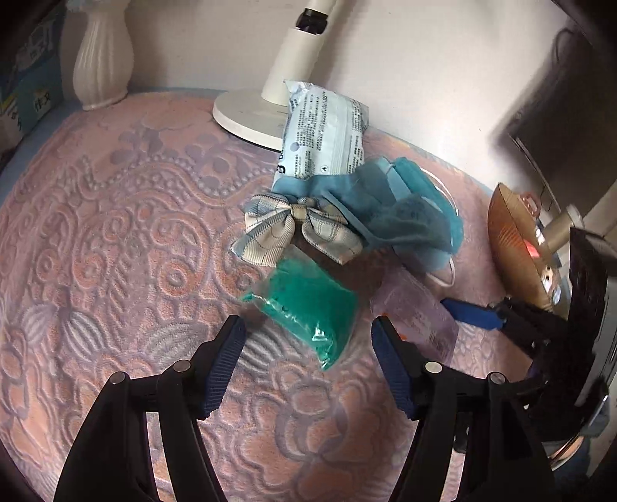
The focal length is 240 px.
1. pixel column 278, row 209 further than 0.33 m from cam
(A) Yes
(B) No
(B)
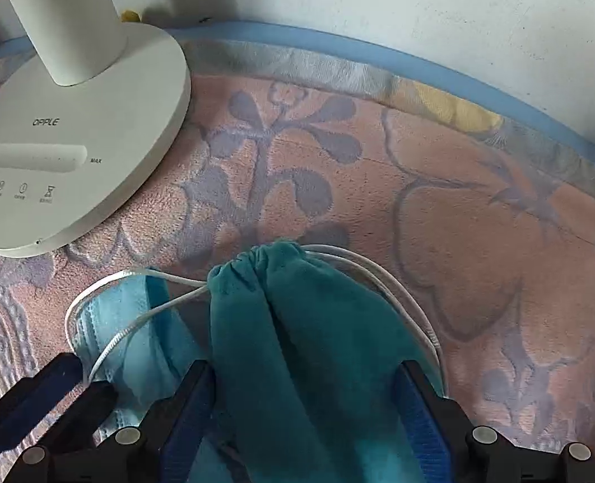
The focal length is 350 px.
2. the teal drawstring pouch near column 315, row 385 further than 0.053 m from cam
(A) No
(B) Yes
(B)
